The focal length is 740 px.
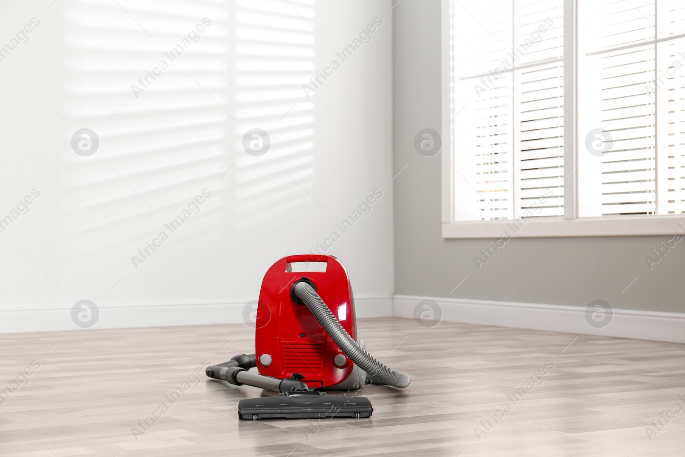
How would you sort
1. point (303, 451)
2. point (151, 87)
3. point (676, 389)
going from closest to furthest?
point (303, 451)
point (676, 389)
point (151, 87)

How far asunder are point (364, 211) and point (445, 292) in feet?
2.59

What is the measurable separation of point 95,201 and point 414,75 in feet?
7.26

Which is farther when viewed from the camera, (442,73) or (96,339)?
(442,73)

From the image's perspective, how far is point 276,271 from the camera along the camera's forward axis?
7.18ft

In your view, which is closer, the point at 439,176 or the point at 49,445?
the point at 49,445

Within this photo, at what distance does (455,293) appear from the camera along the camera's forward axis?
466 cm

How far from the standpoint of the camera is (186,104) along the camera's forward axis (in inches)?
174

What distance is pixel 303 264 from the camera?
4738 mm

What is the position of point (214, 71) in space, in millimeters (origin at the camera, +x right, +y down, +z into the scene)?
(-776, -952, 4512)

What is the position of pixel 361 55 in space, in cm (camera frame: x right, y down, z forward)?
(13, -117, 503)

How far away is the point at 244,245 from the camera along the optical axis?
4.54m

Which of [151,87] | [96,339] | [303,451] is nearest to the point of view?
[303,451]

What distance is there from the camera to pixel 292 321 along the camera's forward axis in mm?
2088

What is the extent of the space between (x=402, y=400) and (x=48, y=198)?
2691 mm

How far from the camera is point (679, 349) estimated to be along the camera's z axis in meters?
3.20

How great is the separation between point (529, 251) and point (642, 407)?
2.28 m

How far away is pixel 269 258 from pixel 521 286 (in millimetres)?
1529

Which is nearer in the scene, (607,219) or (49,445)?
(49,445)

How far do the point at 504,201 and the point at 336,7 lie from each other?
67.3 inches

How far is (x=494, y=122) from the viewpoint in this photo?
4547 mm

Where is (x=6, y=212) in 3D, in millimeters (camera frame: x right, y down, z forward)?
(-1773, -84, 3916)

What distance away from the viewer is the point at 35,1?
4.03 metres
